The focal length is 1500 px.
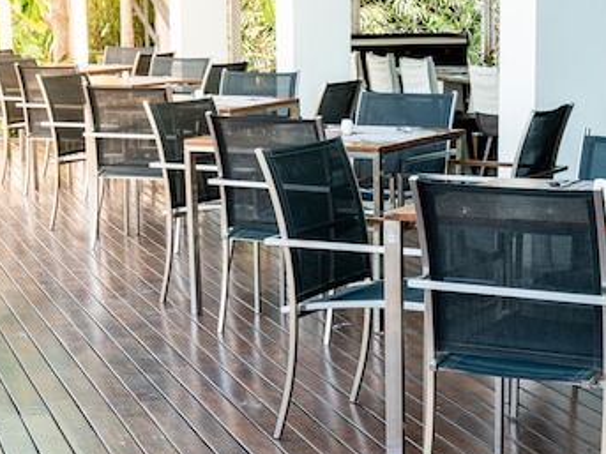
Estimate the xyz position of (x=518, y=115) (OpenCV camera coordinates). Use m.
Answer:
(1.09, -0.56, 7.54)

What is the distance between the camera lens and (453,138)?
22.7ft

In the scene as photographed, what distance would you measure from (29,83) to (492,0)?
5.49 metres

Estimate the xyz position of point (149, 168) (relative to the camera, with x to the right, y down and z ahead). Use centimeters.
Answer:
(-82, -31, 807)

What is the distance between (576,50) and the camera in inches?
292

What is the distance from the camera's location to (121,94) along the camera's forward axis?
8196 mm

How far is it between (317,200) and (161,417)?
92 cm

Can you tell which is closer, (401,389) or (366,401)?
(401,389)

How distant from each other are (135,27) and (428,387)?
1604 centimetres

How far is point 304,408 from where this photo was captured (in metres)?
5.14

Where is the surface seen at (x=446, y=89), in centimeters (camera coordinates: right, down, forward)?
(118, -114, 1233)

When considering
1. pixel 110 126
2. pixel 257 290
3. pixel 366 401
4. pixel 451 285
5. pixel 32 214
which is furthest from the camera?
pixel 32 214

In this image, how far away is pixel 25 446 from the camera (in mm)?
4784

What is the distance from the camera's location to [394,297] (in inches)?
173

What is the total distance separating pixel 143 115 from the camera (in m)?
8.27

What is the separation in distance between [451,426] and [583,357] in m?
1.15

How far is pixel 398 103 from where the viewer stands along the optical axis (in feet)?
25.0

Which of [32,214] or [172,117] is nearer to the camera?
[172,117]

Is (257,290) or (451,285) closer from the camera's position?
(451,285)

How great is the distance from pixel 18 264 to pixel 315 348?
2.69 m

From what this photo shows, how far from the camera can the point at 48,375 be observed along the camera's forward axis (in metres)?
5.70

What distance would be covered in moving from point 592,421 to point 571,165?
9.11 feet

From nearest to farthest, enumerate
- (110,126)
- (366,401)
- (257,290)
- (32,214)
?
(366,401)
(257,290)
(110,126)
(32,214)
